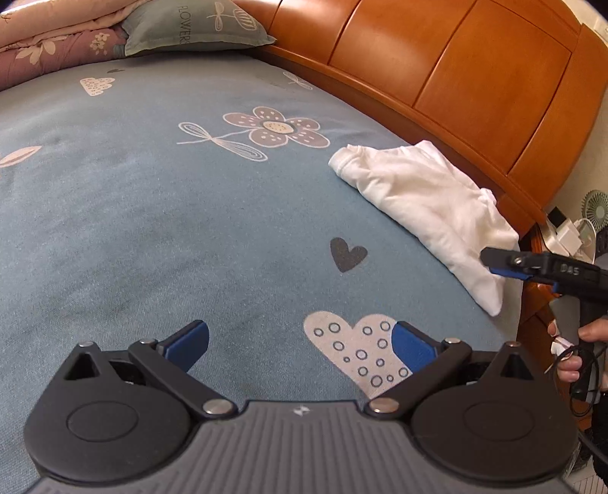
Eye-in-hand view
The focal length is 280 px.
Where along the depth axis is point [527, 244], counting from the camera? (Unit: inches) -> 19.0 inches
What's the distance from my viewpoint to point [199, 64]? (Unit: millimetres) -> 542 millimetres
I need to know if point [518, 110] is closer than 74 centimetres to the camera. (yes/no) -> Yes
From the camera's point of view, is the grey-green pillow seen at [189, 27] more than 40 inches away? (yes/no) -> No
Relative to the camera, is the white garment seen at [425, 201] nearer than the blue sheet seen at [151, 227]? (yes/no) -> No
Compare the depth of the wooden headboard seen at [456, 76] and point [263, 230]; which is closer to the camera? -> Point [263, 230]
